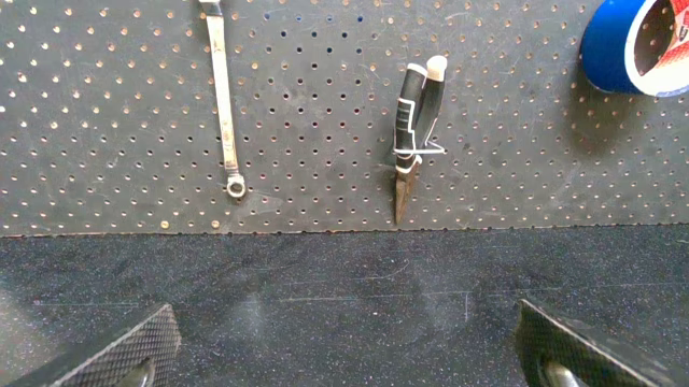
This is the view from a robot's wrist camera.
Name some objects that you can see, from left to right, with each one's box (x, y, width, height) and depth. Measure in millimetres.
1. metal wrench: [199, 0, 48, 198], 353 mm
2. black handled pliers: [393, 56, 54, 168], 313 mm
3. blue tape roll: [580, 0, 109, 97], 291 mm

